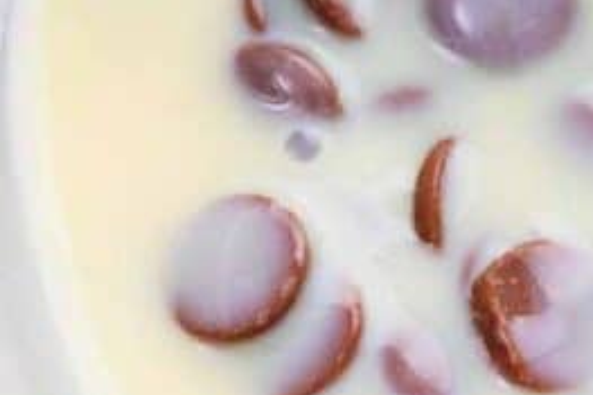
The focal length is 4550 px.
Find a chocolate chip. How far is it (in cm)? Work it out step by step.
Location: (237, 269)
Endpoints: (195, 335), (278, 208)
Apparent size = sqrt((278 - 195)**2 + (335 - 208)**2) = 152 px
Actual size ~ 1.1 cm
Distance = focal length * actual size / apparent size = 4550 * 1.1 / 152 = 32.9 cm
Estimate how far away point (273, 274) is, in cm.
33.5
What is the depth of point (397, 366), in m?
0.332
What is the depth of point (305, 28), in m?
0.349
